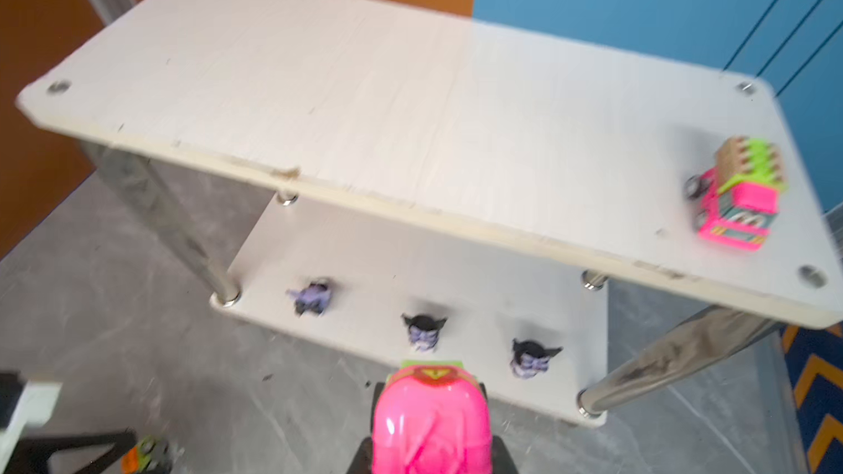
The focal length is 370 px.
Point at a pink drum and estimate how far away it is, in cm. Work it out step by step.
Position in the image: (430, 415)
Opposite edges: (373, 448), (490, 450)
Apparent size = √((490 − 373)² + (450 − 448)²) = 117 px
Real size ≈ 2.4 cm
Depth = focal length × real size / apparent size = 370 × 2.4 / 117 = 7.6 cm
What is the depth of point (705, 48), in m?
0.447
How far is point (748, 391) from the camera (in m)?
0.517
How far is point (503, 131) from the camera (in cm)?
24.6
